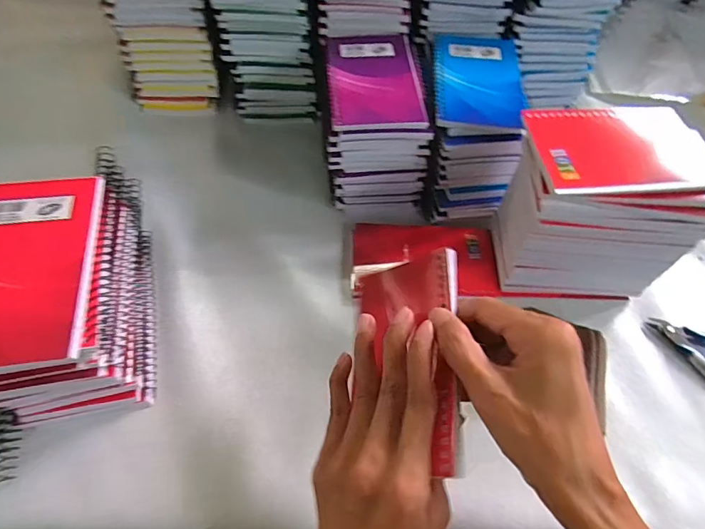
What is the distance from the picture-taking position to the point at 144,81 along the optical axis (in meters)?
0.52

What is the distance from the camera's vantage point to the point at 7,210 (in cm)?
29.9

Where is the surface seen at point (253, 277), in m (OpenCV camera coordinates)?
(-0.092, 0.012, 0.428)

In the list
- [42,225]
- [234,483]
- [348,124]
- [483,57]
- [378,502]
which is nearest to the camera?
[378,502]

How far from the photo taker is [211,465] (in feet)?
1.09

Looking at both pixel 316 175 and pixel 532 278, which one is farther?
pixel 316 175

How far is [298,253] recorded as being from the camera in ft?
1.46

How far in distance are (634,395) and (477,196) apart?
0.22 m

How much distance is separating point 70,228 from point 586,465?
318 millimetres

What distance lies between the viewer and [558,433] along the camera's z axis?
0.21 meters

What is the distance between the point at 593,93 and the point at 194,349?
1.866 ft

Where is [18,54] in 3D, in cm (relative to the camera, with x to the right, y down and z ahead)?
(-42.2, -26.6, 59.4)

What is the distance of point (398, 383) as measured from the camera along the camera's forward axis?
0.25m

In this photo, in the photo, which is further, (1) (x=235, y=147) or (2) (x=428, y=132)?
(1) (x=235, y=147)

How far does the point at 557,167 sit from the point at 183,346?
12.72 inches

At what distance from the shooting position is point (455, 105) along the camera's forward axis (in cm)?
40.1

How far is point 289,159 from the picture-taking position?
1.679ft

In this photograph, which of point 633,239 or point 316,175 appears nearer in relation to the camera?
point 633,239

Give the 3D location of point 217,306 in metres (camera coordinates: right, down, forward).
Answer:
(-0.118, 0.037, 0.405)

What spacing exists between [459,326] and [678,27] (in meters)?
0.76

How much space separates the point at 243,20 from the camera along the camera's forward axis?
0.46 metres

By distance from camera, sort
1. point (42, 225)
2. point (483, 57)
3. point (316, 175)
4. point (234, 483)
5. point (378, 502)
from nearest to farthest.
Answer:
point (378, 502) → point (42, 225) → point (234, 483) → point (483, 57) → point (316, 175)

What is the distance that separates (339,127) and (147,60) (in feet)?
0.86
